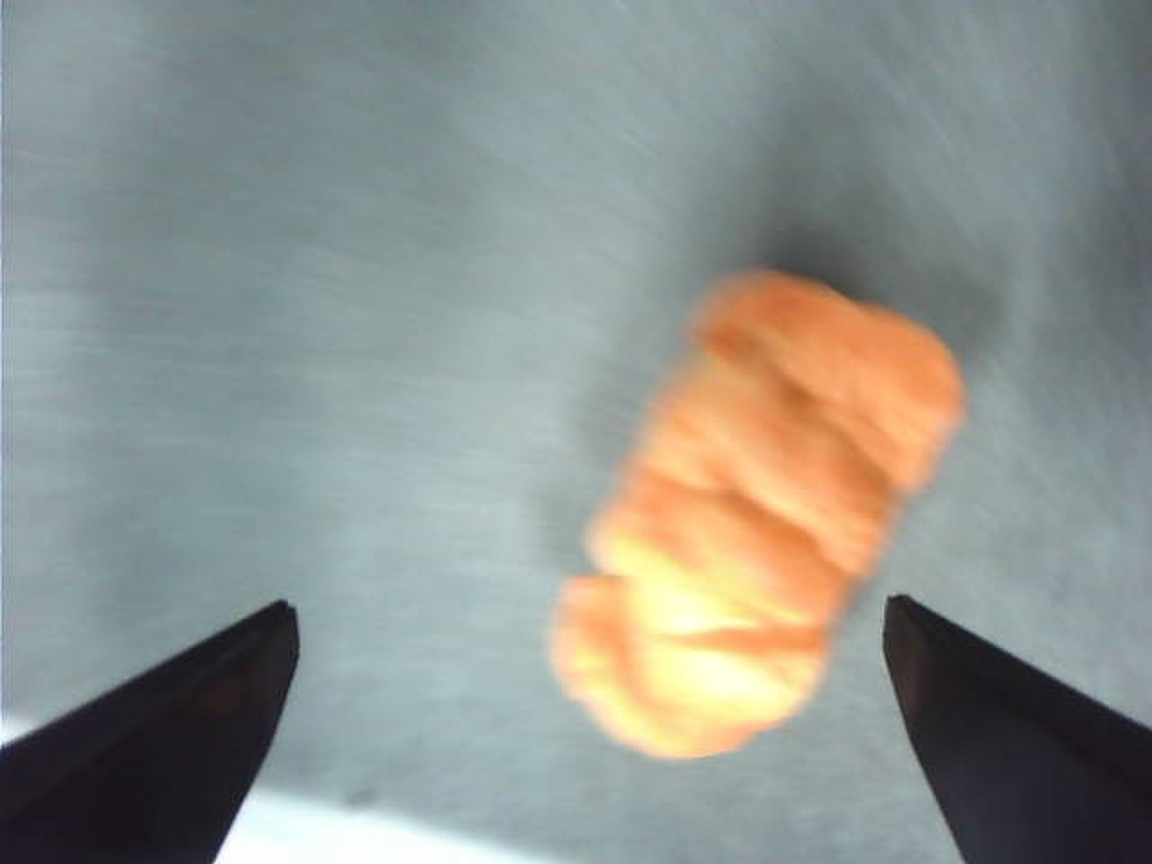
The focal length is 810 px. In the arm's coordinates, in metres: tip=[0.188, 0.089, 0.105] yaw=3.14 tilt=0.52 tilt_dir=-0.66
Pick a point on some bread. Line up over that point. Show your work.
Bread: at (747, 513)
Where the gripper would land: (691, 560)
Offset right in the image ≈ 0.010 m
Offset up in the image ≈ 0.010 m
Image right, in the arm's axes = (cos(yaw), sin(yaw)) = (cos(3.14), sin(3.14)) = (-1.000, 0.002)
Image up, in the arm's axes = (-sin(yaw), cos(yaw)) = (-0.002, -1.000)
Move = offset right × image right + offset up × image up = 0.010 × (-1.000, 0.002) + 0.010 × (-0.002, -1.000) = (-0.010, -0.010) m
Target = tip + move = (0.188, 0.089) + (-0.010, -0.010) = (0.178, 0.079) m
Length of the move = √((-0.010)² + (-0.010)²) = 0.014 m
Already lined up (within 0.02 m)? 0.014 < 0.02, so yes
